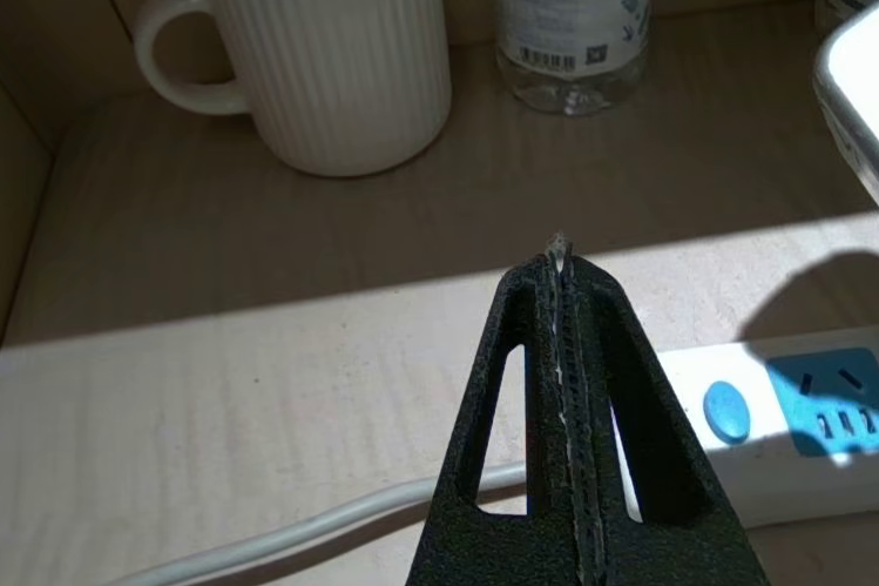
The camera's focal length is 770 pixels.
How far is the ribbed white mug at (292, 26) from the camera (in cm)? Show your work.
Physical size: about 12.2 cm
Edges: (135, 26), (445, 26)
Size in the image = 445 - 135 = 310 px
Depth = focal length * physical size / size in the image = 770 * 12.2 / 310 = 30.3 cm
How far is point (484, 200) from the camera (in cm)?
32.4
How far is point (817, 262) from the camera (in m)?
0.291
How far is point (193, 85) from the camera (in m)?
0.322
